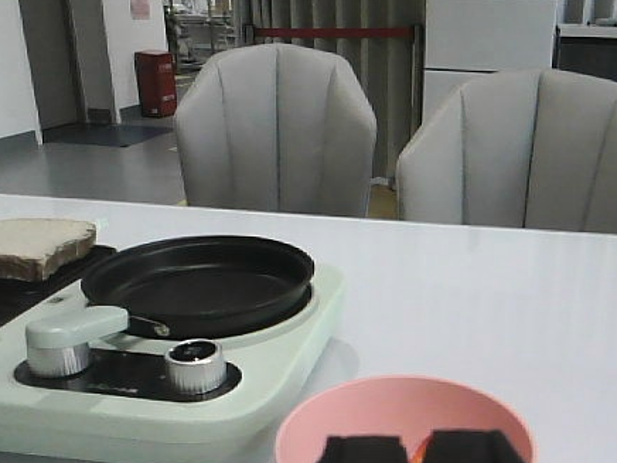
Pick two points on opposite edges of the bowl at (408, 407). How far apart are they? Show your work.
Actual size ≈ 13.5 cm
Edge pixels: (275, 447), (515, 411)
Apparent size = √((515 − 275)² + (447 − 411)²) = 243 px
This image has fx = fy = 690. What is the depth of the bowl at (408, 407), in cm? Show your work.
Depth = focal length × actual size / apparent size = 690 × 13.5 / 243 = 38.3 cm
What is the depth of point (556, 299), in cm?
69.2
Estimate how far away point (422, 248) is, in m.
0.821
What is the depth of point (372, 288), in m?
0.703
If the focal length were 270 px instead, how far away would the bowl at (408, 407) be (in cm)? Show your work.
Depth = focal length × actual size / apparent size = 270 × 13.5 / 243 = 15.0 cm
